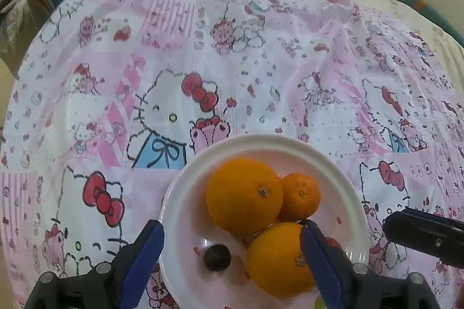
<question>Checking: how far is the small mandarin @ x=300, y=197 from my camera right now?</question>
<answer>about 182 millimetres</answer>
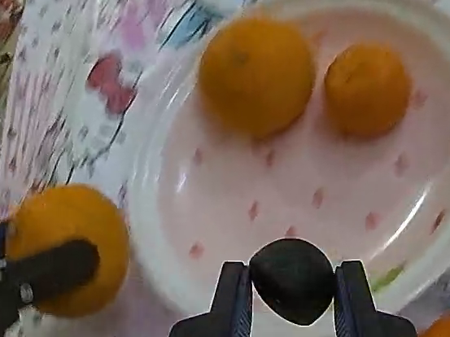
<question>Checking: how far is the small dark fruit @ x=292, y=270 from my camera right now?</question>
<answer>about 118 millimetres</answer>
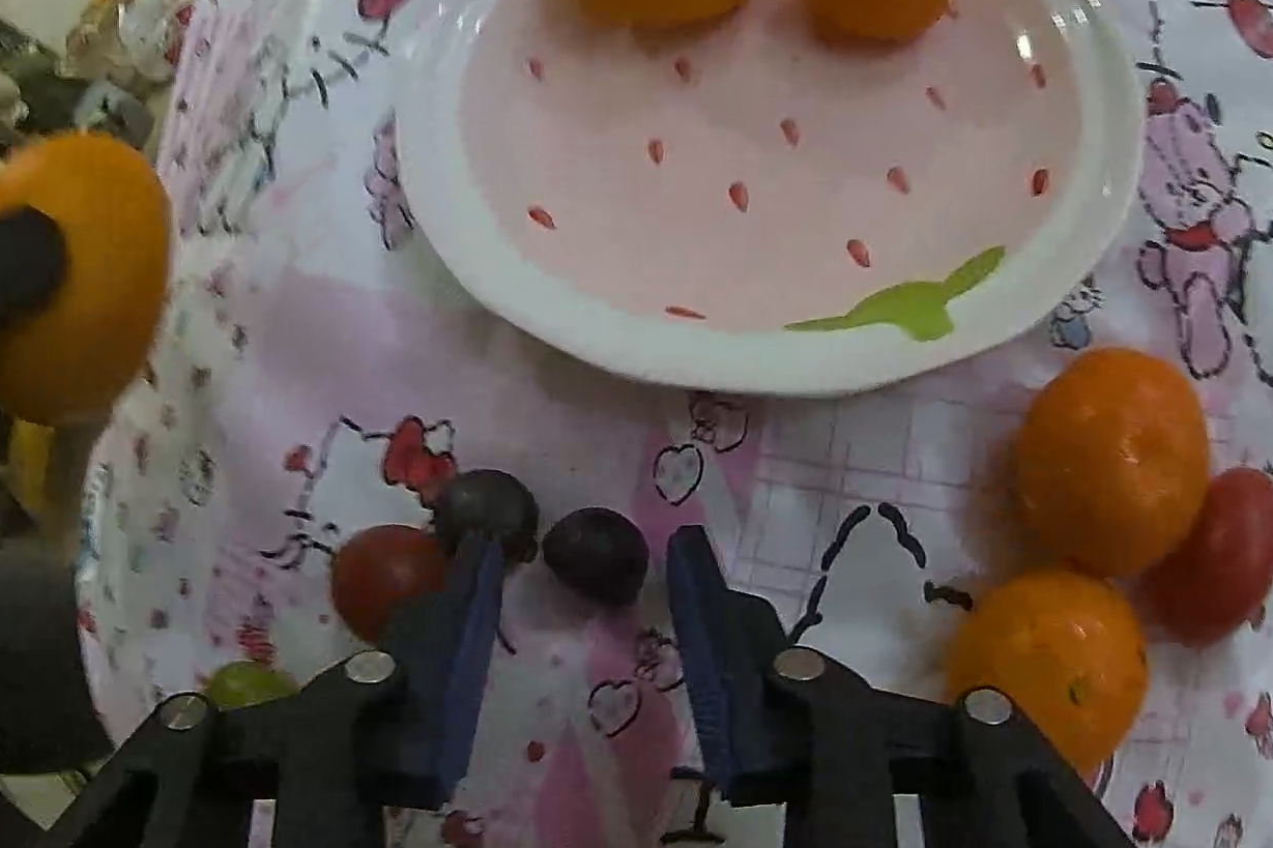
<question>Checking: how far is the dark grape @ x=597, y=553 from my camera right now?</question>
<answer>about 127 millimetres</answer>
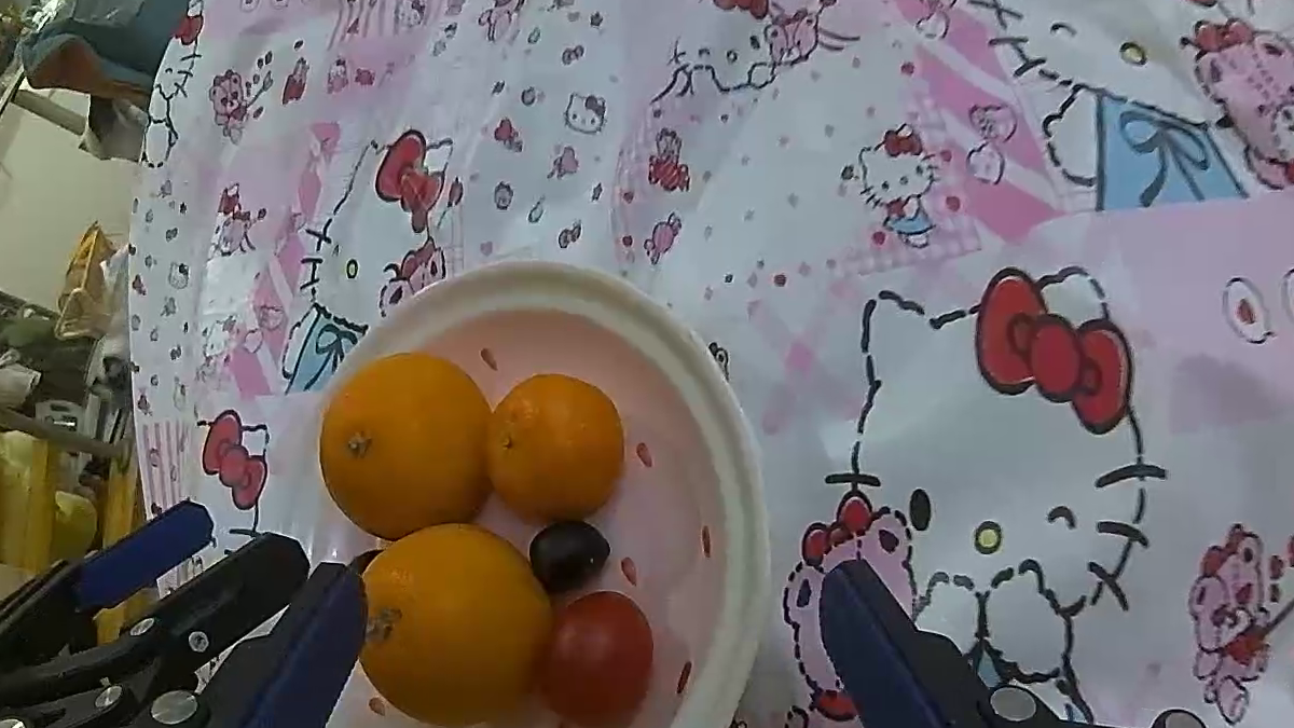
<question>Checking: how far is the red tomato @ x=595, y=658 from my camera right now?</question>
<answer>about 164 millimetres</answer>
